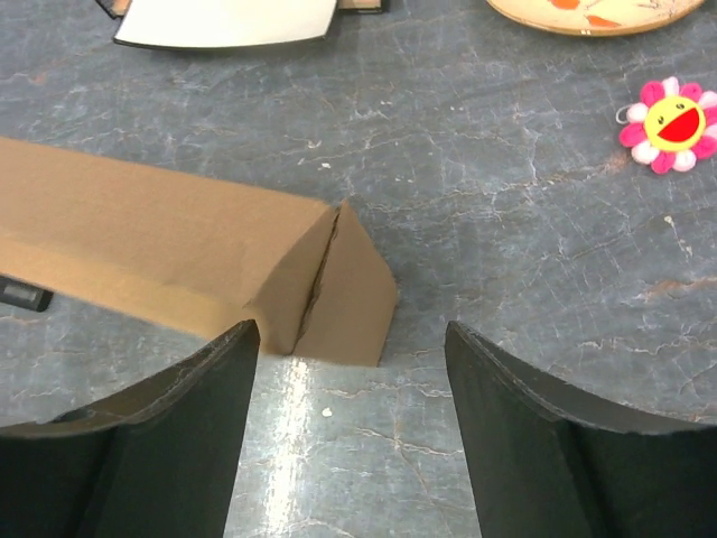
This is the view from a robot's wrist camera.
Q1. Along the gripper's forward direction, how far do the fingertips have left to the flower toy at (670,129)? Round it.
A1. 19 cm

